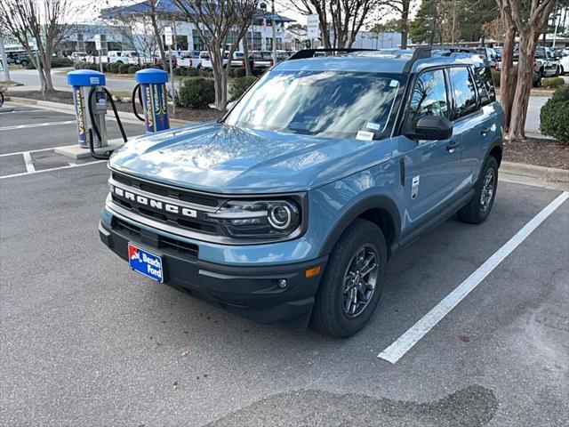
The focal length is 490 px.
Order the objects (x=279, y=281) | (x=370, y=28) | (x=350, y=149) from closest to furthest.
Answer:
1. (x=279, y=281)
2. (x=350, y=149)
3. (x=370, y=28)

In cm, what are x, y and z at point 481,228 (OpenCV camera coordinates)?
(226, 17, 559)

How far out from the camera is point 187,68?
124 ft

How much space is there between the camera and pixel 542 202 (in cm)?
652

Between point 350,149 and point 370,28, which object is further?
point 370,28

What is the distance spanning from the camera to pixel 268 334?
136 inches

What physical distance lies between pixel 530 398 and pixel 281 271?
5.30 feet

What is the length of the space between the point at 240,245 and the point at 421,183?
1.82m

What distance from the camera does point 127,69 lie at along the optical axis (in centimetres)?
4134

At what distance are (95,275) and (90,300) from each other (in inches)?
19.0

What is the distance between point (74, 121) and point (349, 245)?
1347 centimetres

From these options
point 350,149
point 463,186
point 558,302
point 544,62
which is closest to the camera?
point 350,149

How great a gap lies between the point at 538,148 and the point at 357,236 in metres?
7.11

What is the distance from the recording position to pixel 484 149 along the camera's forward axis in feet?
17.1

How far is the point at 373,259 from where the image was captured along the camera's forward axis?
137 inches

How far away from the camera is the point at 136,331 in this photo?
3.48m

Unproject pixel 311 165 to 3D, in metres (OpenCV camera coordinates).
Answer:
(0.16, -0.29, 2.95)

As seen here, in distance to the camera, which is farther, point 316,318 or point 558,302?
point 558,302

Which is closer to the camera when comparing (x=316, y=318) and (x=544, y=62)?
(x=316, y=318)

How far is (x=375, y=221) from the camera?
357 centimetres

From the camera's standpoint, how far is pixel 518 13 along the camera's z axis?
8414 mm

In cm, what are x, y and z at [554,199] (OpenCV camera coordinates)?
(366, -19, 662)

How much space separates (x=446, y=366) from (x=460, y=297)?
1.03 metres
